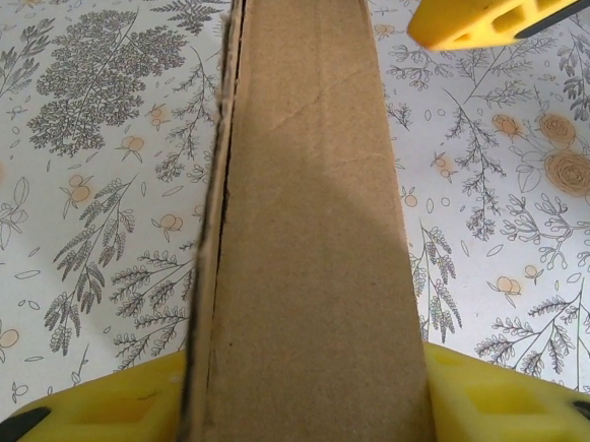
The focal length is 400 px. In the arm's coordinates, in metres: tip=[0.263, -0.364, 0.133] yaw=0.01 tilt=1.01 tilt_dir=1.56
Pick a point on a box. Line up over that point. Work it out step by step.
Box: at (309, 229)
Where the gripper would land: (309, 362)
Offset right in the image ~ -0.001 m
Offset up in the image ~ 0.020 m
Image right, in the arm's axes = (cos(yaw), sin(yaw)) = (cos(0.01), sin(0.01)) = (1.000, 0.010)
Image up, in the arm's axes = (-sin(yaw), cos(yaw)) = (-0.010, 1.000)
Move = offset right * image right + offset up * image up = -0.001 * (1.000, 0.010) + 0.020 * (-0.010, 1.000) = (-0.001, 0.020) m
Goal = tip + move = (0.263, -0.364) + (-0.001, 0.020) = (0.262, -0.344) m
Length of the move = sqrt((-0.001)**2 + 0.020**2) = 0.02002 m
Lined up before the move (within 0.02 m)? 0.02002 >= 0.02, so no
